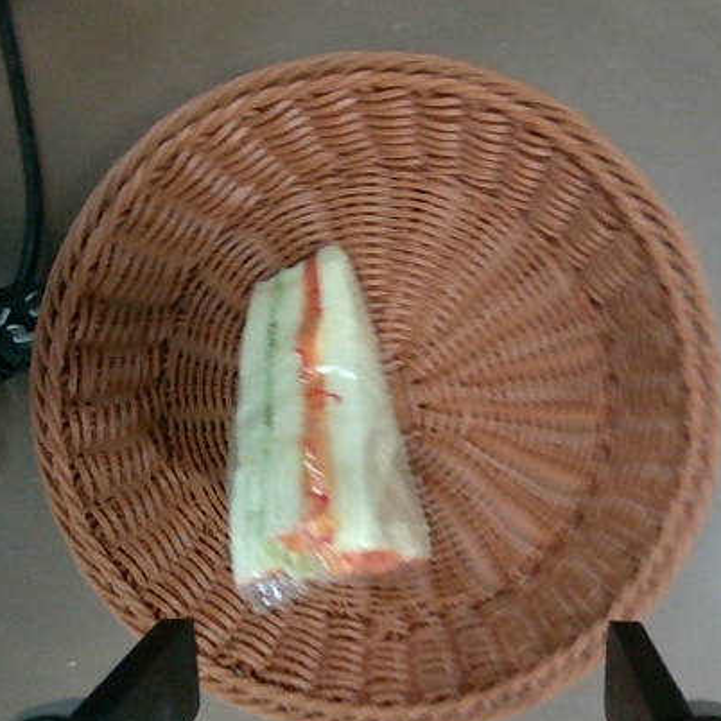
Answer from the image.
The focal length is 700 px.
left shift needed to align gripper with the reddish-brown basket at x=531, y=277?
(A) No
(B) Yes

(A)

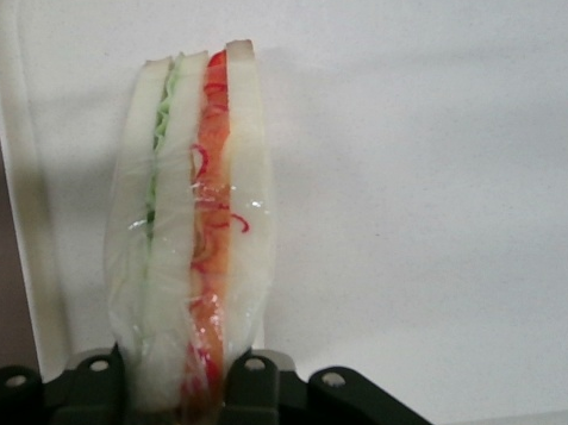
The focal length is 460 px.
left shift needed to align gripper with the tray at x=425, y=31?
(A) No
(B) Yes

(A)

